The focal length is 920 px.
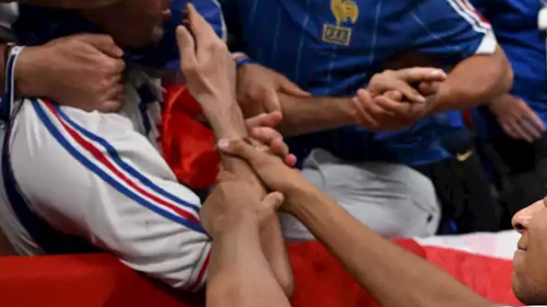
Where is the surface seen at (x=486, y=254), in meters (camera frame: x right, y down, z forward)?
(0.55, 0.26, 2.33)

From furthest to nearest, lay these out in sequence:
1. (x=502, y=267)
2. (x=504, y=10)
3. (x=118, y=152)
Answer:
(x=504, y=10) > (x=502, y=267) > (x=118, y=152)

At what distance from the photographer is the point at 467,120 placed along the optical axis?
134 inches

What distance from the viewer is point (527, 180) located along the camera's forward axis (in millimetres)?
3046

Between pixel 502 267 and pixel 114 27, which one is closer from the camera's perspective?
pixel 114 27

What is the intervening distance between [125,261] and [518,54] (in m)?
2.11

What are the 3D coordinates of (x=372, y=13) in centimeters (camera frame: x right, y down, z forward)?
(25, -36, 234)

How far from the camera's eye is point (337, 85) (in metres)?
2.40

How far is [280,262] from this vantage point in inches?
64.7

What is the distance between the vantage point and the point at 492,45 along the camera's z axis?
2369 mm

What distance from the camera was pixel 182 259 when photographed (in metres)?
1.58

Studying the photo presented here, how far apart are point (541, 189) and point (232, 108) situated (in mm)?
1524

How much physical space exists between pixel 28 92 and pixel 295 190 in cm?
50

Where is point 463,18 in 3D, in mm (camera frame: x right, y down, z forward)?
(493, -350, 2341)

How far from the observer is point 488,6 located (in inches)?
130

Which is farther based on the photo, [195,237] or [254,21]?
[254,21]

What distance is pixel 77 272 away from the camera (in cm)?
154

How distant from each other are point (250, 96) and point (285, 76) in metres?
0.34

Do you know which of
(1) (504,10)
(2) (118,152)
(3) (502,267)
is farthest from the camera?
(1) (504,10)

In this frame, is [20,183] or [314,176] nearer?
[20,183]

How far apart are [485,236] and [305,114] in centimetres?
65

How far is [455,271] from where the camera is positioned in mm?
2187

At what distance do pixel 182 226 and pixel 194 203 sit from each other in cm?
6
